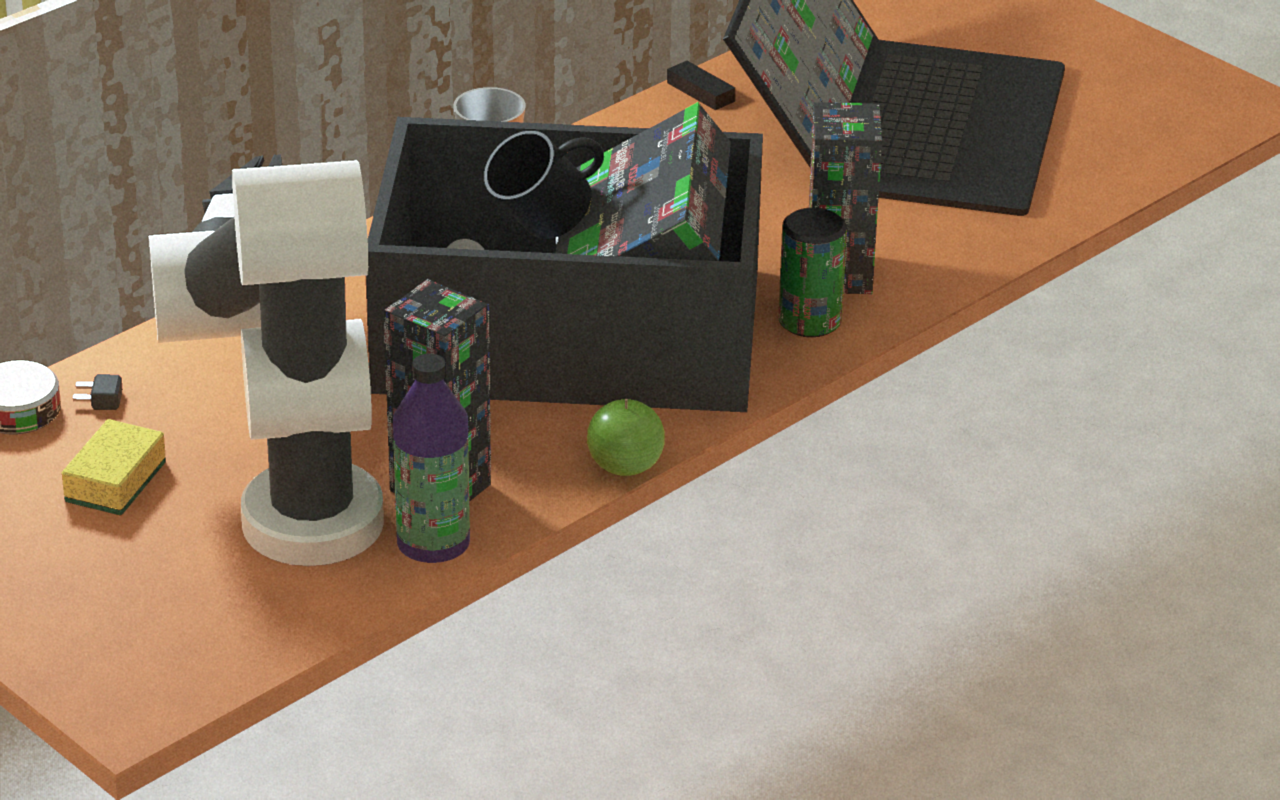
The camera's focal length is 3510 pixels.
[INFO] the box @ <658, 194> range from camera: 11.4 feet
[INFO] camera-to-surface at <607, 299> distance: 11.3 feet
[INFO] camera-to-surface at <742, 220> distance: 12.0 feet
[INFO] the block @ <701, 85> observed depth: 13.1 feet
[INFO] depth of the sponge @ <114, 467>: 11.0 feet
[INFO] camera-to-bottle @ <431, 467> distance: 10.6 feet
